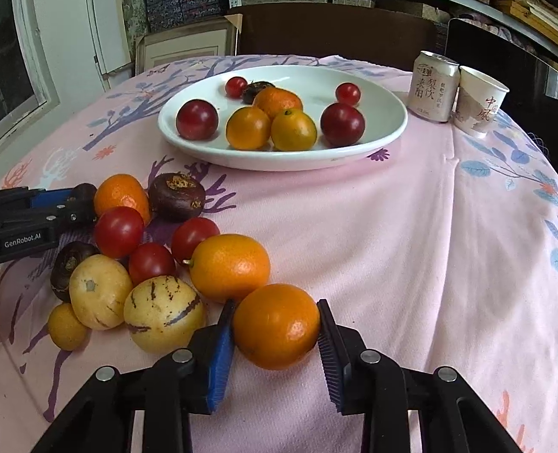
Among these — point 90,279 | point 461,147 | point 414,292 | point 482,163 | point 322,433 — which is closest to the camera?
point 322,433

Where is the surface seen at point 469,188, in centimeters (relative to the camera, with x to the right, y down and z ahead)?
(17.2, -3.7, 19.1)

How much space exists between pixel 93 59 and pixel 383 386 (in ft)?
5.231

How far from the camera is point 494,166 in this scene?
21.2 centimetres

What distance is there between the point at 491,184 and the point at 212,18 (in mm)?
1252

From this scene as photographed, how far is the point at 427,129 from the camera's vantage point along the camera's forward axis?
0.874 feet

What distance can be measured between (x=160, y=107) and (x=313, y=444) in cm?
41.1

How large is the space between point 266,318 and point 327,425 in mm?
59

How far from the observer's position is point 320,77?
1.047ft

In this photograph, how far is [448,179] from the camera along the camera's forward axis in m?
0.200

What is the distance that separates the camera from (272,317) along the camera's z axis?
95mm

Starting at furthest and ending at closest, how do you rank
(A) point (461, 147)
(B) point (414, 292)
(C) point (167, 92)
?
(C) point (167, 92) → (A) point (461, 147) → (B) point (414, 292)

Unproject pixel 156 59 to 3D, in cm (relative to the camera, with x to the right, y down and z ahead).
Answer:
(-63.7, -88.9, 107.2)

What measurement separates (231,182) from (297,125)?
0.067 meters

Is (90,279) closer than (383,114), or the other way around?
(90,279)

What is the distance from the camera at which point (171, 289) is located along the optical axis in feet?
0.355

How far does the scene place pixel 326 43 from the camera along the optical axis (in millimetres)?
876

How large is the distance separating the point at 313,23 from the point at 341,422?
3.892 ft

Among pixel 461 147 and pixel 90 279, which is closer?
pixel 90 279

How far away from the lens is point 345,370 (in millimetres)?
69

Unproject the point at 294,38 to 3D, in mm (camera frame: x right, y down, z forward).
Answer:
(67, -794, 901)

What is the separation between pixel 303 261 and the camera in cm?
15.3

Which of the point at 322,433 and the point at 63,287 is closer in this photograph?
the point at 322,433
